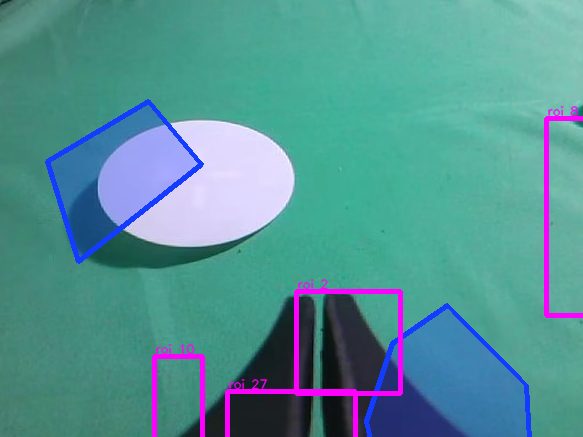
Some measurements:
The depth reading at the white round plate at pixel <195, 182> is 35 cm.
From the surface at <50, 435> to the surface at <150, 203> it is 13 cm.
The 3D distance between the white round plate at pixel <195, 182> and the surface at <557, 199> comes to 21 cm.
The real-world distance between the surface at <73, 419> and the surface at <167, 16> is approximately 43 cm.
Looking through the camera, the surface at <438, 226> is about 31 cm away.
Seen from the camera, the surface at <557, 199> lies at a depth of 31 cm.
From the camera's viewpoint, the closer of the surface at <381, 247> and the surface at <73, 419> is the surface at <73, 419>.
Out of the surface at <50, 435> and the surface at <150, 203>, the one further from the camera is the surface at <150, 203>.
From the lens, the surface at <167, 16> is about 57 cm away.
